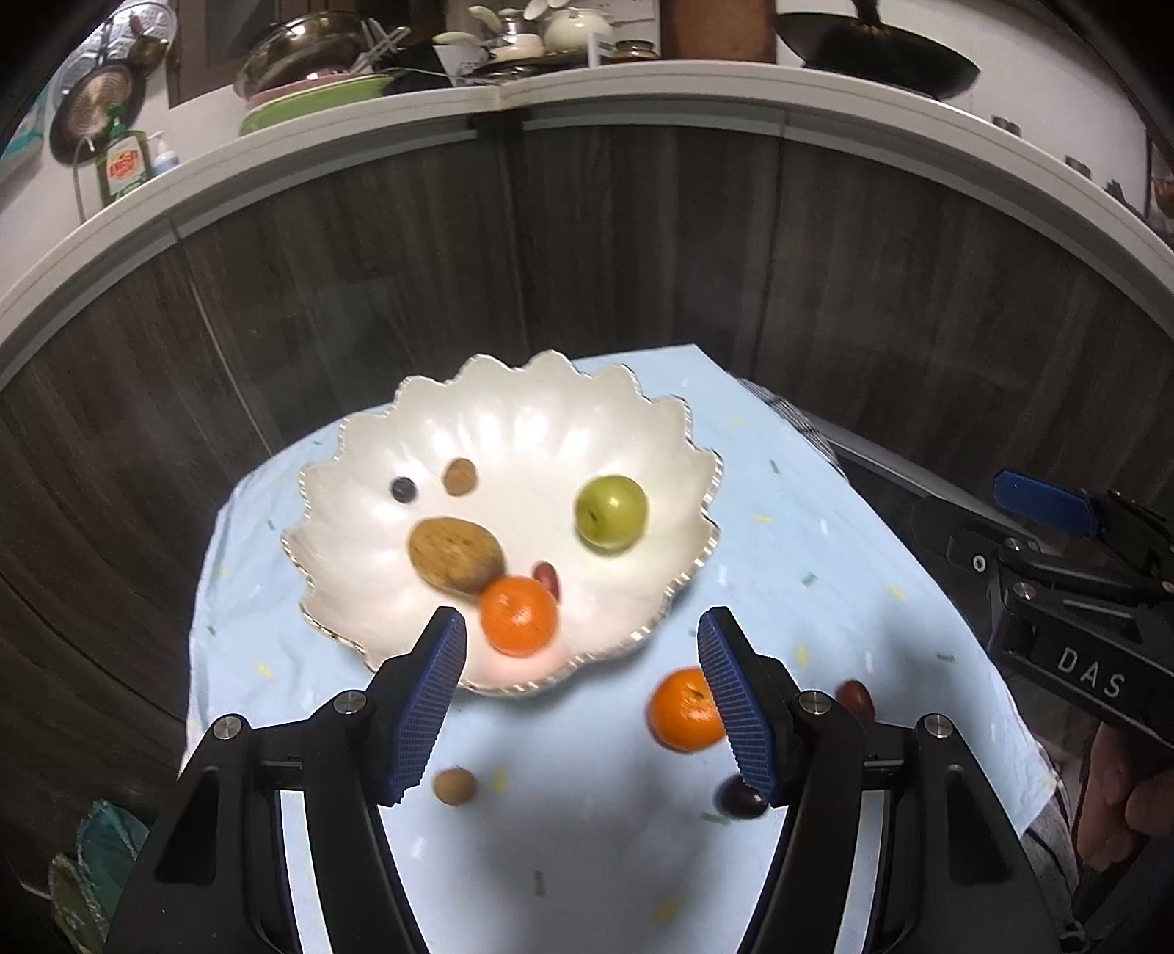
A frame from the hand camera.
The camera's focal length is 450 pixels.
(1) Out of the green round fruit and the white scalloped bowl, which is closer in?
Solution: green round fruit
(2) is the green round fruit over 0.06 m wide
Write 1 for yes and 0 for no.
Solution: 0
